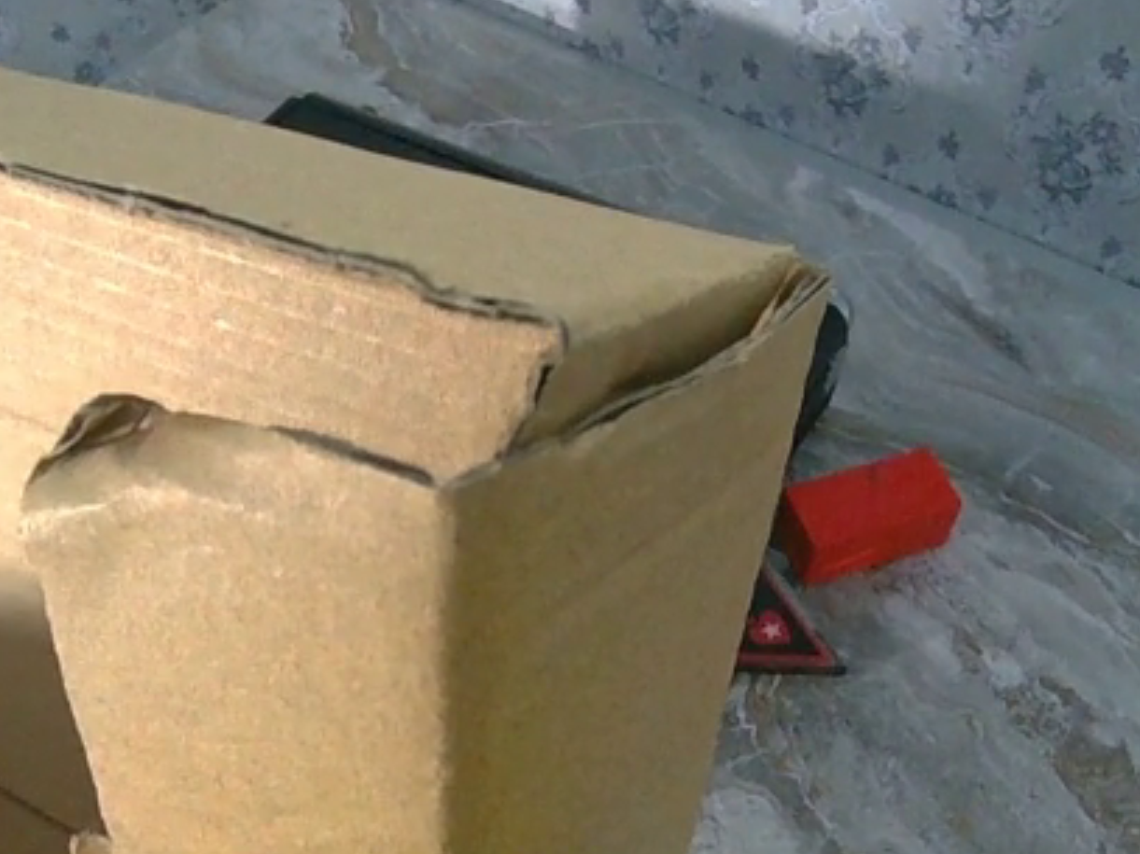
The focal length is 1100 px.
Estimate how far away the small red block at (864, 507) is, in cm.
42.7
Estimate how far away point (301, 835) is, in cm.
8.7
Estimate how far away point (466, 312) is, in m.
0.070
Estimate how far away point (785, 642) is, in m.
0.411
